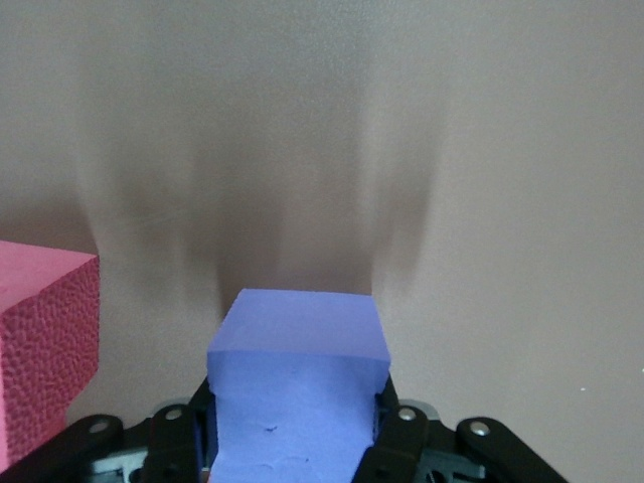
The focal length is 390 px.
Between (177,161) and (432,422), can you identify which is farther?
(177,161)

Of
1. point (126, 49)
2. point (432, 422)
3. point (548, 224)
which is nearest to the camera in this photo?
point (432, 422)

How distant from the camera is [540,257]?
179mm

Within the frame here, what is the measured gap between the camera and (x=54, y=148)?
15.4 centimetres

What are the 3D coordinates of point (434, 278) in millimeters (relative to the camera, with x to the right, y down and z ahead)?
(50, 15, 179)

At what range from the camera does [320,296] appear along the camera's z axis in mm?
171

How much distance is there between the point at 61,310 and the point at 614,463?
0.286m

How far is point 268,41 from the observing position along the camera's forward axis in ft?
0.486

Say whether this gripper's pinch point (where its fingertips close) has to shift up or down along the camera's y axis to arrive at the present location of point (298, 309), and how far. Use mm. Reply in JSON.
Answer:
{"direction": "up", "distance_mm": 37}

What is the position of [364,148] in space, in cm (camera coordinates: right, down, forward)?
(1.6, -4.0, 16.1)

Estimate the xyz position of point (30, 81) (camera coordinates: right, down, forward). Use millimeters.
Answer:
(-112, -62, 147)

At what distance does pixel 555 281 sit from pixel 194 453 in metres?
0.171

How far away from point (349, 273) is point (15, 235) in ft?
0.469

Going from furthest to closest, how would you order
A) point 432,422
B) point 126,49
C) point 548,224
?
point 548,224 → point 126,49 → point 432,422

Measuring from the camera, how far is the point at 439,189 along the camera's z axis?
0.551 ft

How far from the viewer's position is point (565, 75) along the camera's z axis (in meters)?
0.158

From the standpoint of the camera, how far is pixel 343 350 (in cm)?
12.5

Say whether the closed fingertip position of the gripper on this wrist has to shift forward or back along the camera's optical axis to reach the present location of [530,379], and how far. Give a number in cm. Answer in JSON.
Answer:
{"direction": "forward", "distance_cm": 3.4}

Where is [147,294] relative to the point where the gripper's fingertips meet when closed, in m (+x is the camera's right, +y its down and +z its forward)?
(-0.069, -0.041, 0.009)

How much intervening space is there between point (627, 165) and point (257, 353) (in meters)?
0.176

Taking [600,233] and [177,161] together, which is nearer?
[177,161]

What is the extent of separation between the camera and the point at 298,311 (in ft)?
0.496

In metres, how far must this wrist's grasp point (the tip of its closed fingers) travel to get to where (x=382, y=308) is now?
0.053

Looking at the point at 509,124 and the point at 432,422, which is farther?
the point at 509,124

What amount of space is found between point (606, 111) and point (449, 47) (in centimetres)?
7.4

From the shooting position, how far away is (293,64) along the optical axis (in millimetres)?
151

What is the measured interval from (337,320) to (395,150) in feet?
0.242
